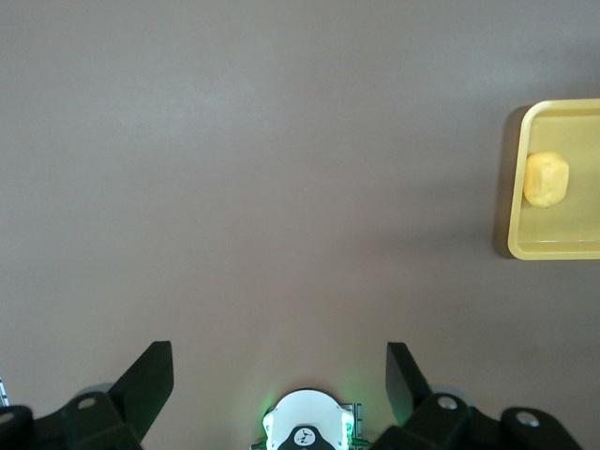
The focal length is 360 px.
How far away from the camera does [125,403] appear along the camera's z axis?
115 millimetres

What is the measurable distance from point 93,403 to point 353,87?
58.1cm

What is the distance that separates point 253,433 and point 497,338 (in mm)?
527

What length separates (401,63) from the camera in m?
0.58

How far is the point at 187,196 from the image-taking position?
64.9 cm

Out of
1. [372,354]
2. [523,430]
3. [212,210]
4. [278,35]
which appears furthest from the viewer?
[372,354]

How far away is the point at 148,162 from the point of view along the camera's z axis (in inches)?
25.14

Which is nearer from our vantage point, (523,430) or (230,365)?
(523,430)

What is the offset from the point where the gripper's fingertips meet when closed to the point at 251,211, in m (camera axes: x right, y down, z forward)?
(-0.081, -0.094, 0.485)

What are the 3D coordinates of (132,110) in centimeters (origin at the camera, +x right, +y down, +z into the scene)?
(-29.2, -20.4, 61.9)

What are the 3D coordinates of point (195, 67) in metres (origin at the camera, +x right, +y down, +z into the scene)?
(-0.178, -0.268, 0.597)

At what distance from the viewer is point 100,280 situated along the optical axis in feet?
2.29

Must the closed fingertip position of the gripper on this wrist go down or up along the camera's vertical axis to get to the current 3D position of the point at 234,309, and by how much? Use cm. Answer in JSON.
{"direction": "down", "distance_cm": 9.3}

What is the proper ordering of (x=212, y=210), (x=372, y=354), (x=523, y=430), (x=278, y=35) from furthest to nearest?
(x=372, y=354), (x=212, y=210), (x=278, y=35), (x=523, y=430)

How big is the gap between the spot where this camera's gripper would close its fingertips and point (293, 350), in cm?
57.2

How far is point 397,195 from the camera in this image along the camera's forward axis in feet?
2.06

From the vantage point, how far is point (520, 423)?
0.09 meters

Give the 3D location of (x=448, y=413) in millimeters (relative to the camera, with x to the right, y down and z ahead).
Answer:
(40, 51, 99)

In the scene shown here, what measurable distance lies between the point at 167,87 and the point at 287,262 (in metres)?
0.36

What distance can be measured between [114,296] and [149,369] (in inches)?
25.93

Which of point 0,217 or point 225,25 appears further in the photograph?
point 0,217

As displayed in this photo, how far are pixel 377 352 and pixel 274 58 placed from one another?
560 millimetres

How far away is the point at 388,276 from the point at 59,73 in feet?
2.20

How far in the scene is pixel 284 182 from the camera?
2.081 feet

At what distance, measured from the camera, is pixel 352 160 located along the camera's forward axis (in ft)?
2.03

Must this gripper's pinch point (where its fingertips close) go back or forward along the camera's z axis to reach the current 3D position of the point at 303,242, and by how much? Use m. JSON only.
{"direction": "forward", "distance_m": 0.493}

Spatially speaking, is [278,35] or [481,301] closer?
[278,35]
